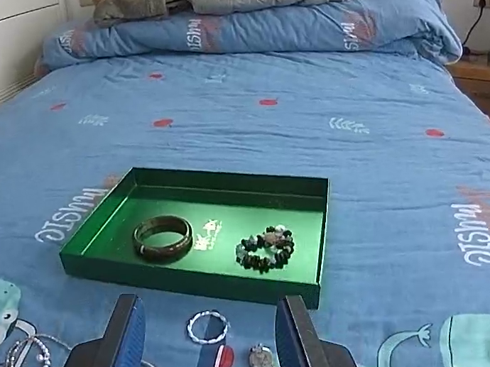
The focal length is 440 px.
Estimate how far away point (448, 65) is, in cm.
145.6
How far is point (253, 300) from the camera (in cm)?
44.4
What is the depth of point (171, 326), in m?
0.43
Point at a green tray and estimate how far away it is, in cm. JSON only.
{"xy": [225, 209], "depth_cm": 60.4}
